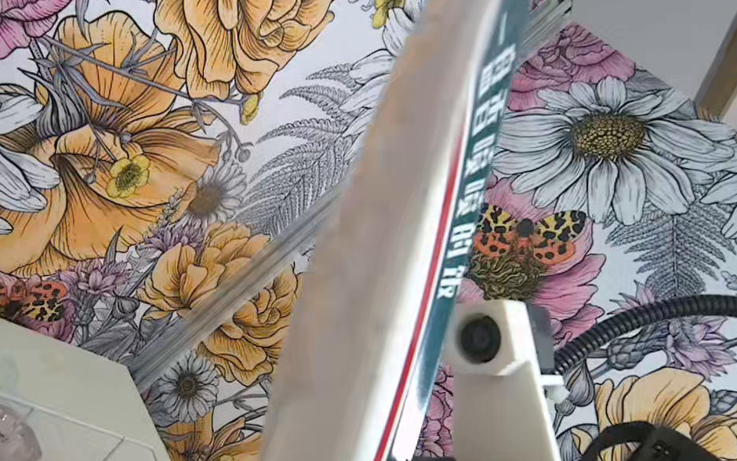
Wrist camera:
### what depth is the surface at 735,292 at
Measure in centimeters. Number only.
81.6

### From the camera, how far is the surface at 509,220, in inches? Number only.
36.0

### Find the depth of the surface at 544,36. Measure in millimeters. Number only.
1022

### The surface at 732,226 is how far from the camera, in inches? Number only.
33.5

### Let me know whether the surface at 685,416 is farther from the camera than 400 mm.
yes

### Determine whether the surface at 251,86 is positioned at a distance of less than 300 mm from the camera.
no

